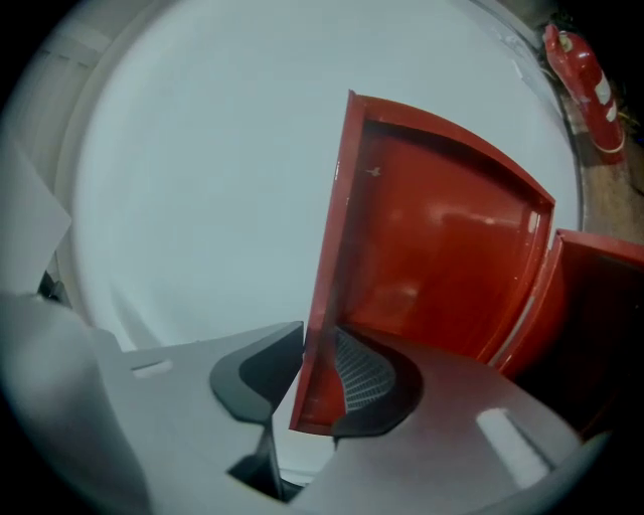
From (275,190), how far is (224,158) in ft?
0.195

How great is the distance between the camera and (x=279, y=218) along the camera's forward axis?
0.348ft

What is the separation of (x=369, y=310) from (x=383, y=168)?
11.1 centimetres

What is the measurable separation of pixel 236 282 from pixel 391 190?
0.146 meters

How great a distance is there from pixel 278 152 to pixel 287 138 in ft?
0.041

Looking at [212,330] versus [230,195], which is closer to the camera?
[230,195]

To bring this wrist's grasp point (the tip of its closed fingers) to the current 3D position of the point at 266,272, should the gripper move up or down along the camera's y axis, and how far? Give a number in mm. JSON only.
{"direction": "up", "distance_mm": 40}

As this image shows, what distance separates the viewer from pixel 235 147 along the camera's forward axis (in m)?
0.100

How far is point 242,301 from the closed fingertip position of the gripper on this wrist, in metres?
0.070

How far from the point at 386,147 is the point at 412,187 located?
0.036 metres

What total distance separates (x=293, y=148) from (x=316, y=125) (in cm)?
2.4

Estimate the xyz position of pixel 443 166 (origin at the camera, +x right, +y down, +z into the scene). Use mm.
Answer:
(95, -71, 91)

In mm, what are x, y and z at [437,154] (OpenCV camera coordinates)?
(90, -80, 89)

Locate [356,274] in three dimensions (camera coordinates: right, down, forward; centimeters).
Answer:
(2.5, 1.4, 11.3)

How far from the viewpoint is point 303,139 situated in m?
0.093

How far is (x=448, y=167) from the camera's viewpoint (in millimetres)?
90

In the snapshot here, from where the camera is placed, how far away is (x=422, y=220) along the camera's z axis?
101 mm

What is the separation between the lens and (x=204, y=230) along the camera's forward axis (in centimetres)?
11.7

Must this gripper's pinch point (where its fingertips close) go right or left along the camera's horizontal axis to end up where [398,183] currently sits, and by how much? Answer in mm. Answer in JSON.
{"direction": "right", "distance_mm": 63}

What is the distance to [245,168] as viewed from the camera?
102 millimetres

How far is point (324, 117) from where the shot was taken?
3.45 inches

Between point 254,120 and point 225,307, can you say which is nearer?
point 254,120

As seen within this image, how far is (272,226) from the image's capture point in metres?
0.108

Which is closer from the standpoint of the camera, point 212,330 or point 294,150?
point 294,150

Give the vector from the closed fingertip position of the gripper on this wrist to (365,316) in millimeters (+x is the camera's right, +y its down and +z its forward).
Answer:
(42, -3, 12)
